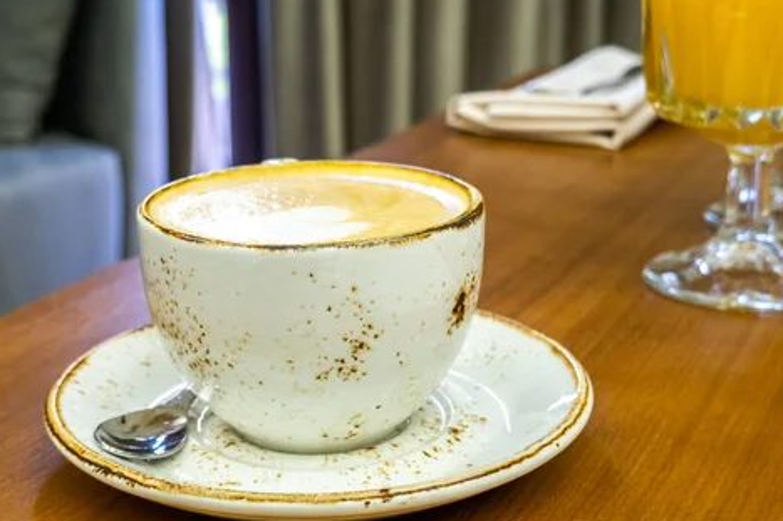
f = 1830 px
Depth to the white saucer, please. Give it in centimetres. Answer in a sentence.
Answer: The camera is 51.2 cm from the white saucer.
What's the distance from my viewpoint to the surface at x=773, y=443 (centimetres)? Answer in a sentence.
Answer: It's roughly 56.2 cm from the lens.
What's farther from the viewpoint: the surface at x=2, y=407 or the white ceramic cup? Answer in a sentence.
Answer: The surface at x=2, y=407 is farther.
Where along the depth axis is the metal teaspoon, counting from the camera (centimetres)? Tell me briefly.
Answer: Maybe 53.4 cm.
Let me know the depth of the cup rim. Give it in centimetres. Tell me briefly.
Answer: 49.9 cm from the camera.
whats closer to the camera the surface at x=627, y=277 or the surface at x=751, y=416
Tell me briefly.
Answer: The surface at x=751, y=416, by the look of it.
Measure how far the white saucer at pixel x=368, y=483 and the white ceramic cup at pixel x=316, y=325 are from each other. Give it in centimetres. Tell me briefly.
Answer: approx 4.7 cm
